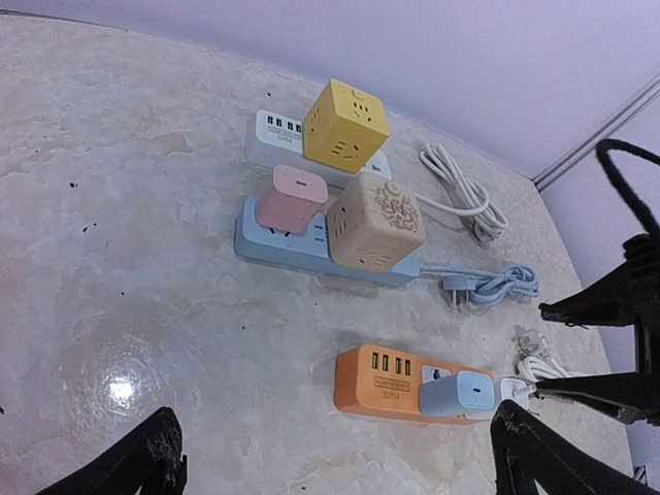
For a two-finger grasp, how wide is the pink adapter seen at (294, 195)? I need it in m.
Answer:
Looks like 0.044 m.
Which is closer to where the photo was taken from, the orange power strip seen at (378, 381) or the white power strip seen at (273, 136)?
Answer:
The orange power strip is the nearer one.
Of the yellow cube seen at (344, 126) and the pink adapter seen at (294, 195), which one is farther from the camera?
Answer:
The yellow cube is more distant.
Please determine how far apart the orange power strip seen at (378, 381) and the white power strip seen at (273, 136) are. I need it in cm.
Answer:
Approximately 23.4 cm.
